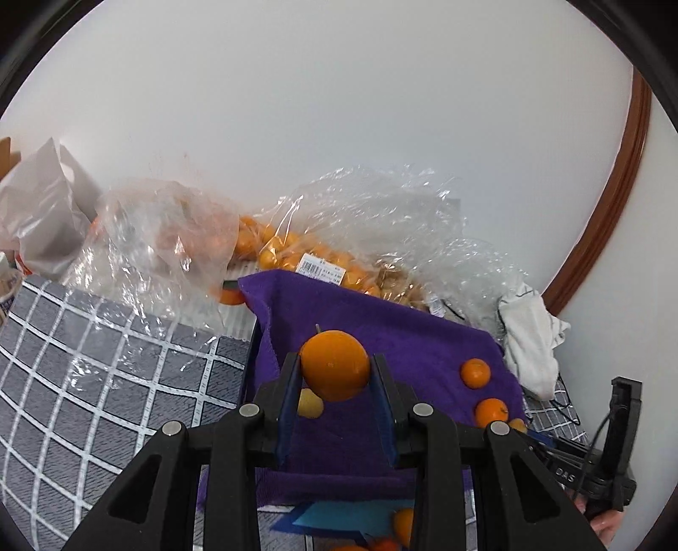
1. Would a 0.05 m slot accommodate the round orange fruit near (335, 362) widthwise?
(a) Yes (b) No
(a) Yes
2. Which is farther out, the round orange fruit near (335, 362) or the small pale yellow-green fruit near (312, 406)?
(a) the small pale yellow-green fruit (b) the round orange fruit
(a) the small pale yellow-green fruit
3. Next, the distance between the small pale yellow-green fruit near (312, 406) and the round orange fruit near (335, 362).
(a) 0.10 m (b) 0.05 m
(a) 0.10 m
